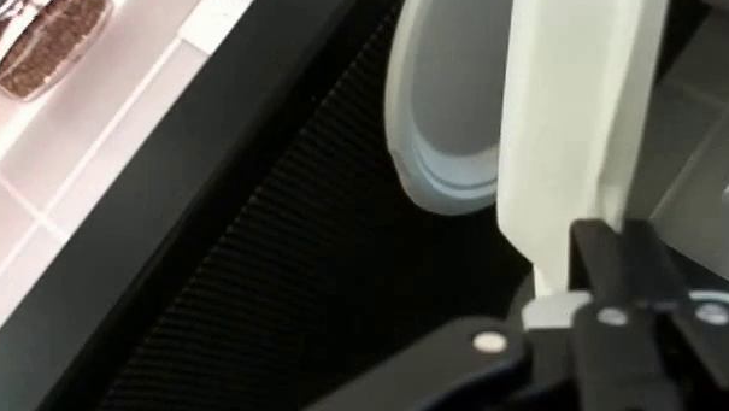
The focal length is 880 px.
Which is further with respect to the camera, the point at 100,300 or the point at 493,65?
the point at 493,65

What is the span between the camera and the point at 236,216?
391 mm

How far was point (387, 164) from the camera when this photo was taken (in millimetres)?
453

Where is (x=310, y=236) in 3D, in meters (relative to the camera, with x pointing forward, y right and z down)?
(0.437, -0.026, 0.015)

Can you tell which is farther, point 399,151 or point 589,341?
point 399,151

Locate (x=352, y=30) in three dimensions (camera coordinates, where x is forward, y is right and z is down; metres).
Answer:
(0.386, -0.005, -0.076)

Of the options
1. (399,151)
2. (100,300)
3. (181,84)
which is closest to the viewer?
(100,300)

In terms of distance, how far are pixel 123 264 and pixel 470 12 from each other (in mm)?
193

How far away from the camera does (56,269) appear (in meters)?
0.395

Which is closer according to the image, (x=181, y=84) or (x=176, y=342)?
(x=176, y=342)

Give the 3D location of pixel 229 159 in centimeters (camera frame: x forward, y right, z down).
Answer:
(37.7, -5.6, -1.9)

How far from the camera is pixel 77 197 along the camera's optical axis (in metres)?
0.906

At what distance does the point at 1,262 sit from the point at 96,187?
4.76 inches

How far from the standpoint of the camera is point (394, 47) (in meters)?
0.389

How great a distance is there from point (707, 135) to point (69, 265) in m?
0.454

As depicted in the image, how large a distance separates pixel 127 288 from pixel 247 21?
12.8 cm

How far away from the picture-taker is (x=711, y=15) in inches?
25.87

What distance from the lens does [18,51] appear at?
83.2cm

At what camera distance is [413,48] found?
15.56 inches

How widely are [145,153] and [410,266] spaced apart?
0.594 ft

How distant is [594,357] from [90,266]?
309 millimetres

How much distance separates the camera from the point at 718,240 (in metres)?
0.600

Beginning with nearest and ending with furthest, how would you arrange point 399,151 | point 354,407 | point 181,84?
point 354,407
point 399,151
point 181,84
